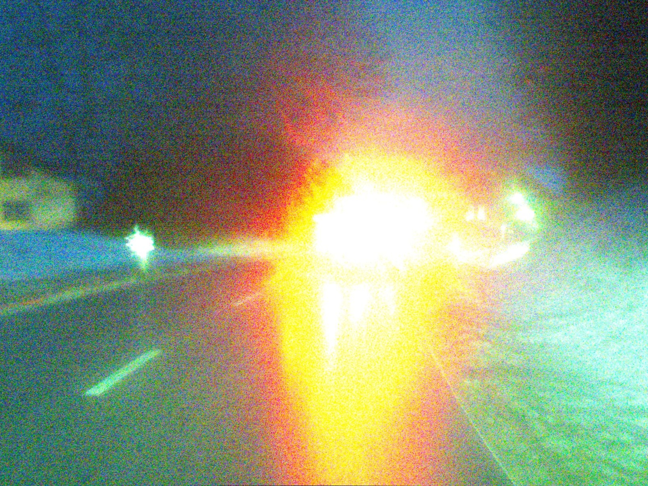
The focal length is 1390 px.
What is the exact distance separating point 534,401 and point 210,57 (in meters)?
43.4

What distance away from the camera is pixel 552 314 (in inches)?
848

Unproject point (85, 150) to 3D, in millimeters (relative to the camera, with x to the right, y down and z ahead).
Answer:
(-10025, -3849, 58180)

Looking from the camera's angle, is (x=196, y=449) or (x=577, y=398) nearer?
(x=196, y=449)

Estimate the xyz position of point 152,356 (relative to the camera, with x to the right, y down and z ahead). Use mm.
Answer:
(-1862, 1225, 15049)

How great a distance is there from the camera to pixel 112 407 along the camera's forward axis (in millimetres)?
11382

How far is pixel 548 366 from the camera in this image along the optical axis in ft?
48.5

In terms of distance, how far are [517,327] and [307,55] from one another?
154 ft

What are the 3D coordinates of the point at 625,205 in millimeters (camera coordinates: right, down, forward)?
(6706, -837, 30999)

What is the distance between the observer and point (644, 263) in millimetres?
19816

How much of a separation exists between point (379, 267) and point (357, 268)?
53cm

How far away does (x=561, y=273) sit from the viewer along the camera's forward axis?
93.3ft

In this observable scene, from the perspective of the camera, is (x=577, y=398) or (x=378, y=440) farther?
(x=577, y=398)

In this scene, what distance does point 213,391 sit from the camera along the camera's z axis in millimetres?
12073

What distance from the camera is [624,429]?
9.84m

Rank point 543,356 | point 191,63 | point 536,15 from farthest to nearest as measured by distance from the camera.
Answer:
point 191,63, point 536,15, point 543,356

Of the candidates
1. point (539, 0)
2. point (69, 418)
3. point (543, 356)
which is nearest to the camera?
point (69, 418)

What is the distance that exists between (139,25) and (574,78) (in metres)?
22.2

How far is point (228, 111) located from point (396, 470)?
44.7 metres

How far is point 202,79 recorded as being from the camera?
52.3 m

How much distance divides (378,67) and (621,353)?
49.4 meters

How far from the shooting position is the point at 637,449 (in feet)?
29.2

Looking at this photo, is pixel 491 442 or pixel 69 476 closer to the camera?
pixel 69 476
